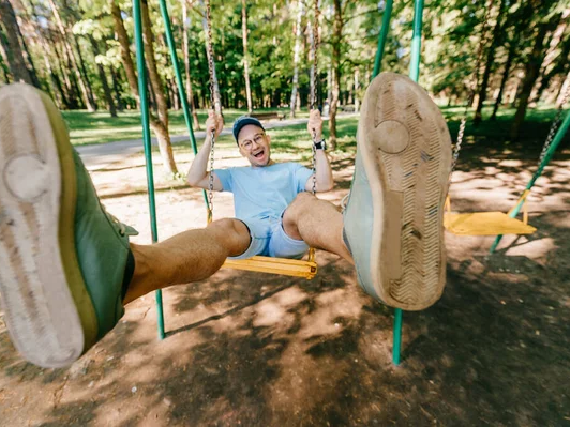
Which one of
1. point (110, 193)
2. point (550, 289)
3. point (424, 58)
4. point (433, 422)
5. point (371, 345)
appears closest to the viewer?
point (433, 422)

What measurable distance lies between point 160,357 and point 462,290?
2778mm

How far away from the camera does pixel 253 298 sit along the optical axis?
2856mm

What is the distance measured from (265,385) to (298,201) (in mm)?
1239

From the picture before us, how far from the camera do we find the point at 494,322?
2.54m

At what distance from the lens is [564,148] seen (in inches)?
338

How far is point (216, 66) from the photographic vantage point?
90.5 feet

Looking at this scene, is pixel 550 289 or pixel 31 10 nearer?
pixel 550 289

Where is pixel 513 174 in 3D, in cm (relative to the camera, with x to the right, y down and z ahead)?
(495, -84, 665)

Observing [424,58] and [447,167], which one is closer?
[447,167]

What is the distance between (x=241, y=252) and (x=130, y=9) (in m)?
5.52

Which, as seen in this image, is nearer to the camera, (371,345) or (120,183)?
(371,345)

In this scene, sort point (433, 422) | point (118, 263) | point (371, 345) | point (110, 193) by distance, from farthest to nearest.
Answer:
point (110, 193)
point (371, 345)
point (433, 422)
point (118, 263)

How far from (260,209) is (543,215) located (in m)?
4.68

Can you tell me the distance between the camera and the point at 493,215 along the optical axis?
3.23 metres

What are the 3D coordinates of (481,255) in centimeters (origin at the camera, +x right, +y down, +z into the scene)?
(233, 50, 362)

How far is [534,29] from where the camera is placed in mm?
7983

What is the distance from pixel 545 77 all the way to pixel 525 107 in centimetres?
217

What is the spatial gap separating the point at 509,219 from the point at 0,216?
150 inches

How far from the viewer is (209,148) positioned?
86.4 inches

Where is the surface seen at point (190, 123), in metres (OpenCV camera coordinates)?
(-0.98, -0.93, 2.98)

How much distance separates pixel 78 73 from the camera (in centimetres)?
2308

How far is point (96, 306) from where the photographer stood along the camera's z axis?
87 cm
